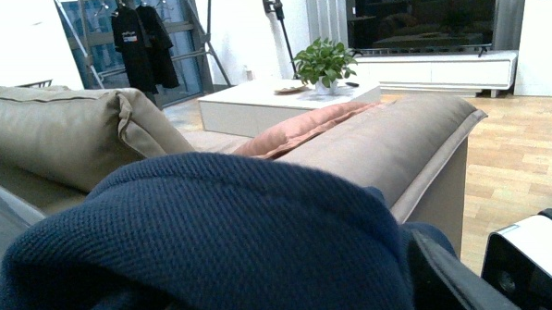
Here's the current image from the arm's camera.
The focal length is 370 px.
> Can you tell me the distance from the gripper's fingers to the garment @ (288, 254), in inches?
1.6 in
